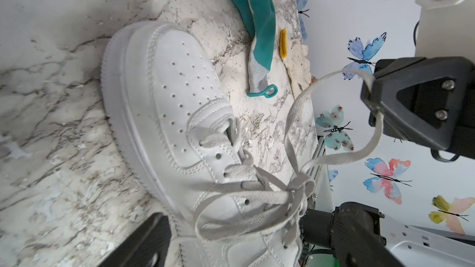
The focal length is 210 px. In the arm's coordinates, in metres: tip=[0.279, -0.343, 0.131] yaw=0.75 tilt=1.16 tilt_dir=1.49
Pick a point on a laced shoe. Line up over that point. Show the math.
Laced shoe: pixel (170, 97)
Going straight down, the gripper lands at: (114, 196)
Offset right in the picture ≈ -0.004 m
Offset up in the picture ≈ 0.062 m
Picture right, in the arm's axes = (cos(yaw), sin(yaw)) = (cos(0.75), sin(0.75)) = (0.732, 0.682)
Picture up, in the arm's axes = (-sin(yaw), cos(yaw)) = (-0.682, 0.732)
Move = offset right × picture right + offset up × picture up = -0.004 × (0.732, 0.682) + 0.062 × (-0.682, 0.732) = (-0.045, 0.043) m
New position = tip + move = (0.279, -0.343) + (-0.045, 0.043) = (0.234, -0.300) m
Length of the move = √((-0.045)² + 0.043²) = 0.062 m
Lined up to begin with (within 0.02 m)? 0.062 ≥ 0.02, so no
